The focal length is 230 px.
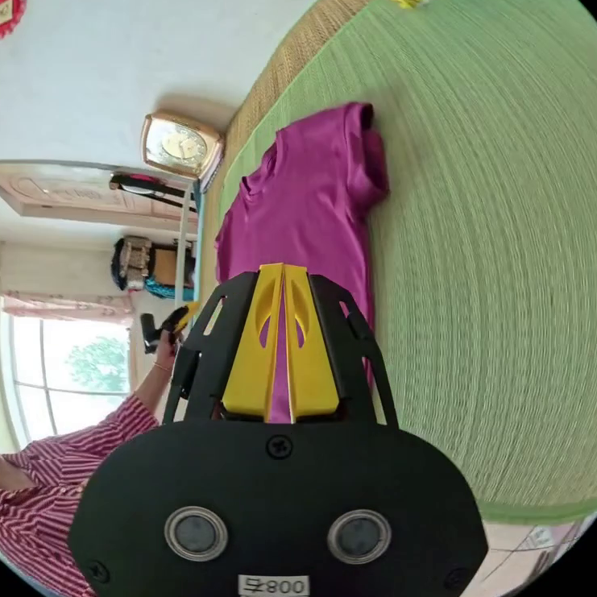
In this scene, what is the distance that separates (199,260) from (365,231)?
916 mm

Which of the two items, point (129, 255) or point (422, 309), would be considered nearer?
point (422, 309)

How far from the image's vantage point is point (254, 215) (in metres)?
0.515

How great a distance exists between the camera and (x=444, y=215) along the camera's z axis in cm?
18.4

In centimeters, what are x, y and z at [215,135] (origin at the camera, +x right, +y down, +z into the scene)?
(-33.0, -66.1, 73.1)

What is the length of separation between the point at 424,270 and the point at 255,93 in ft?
2.550

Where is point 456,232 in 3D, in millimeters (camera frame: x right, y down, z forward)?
(148, -56, 176)

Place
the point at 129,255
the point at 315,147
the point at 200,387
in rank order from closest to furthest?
1. the point at 200,387
2. the point at 315,147
3. the point at 129,255

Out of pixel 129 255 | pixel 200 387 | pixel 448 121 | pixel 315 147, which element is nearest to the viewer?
pixel 200 387

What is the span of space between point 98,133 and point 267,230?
3.326ft

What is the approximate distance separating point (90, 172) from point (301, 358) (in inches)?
62.31

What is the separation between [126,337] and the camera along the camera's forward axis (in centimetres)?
232.4

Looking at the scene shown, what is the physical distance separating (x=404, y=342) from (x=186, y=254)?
7.491 feet

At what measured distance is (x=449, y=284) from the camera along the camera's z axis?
0.187 meters

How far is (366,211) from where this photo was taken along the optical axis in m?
0.262

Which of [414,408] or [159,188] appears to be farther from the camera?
[159,188]

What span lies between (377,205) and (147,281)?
91.96 inches

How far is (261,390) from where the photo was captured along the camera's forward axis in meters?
0.067

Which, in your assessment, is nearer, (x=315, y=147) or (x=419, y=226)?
(x=419, y=226)

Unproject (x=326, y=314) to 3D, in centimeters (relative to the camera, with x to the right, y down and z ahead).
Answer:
(1.1, 0.7, 9.1)

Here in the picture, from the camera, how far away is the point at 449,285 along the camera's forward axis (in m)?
0.187

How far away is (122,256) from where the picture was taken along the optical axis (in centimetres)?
168.1

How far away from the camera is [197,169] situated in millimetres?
933
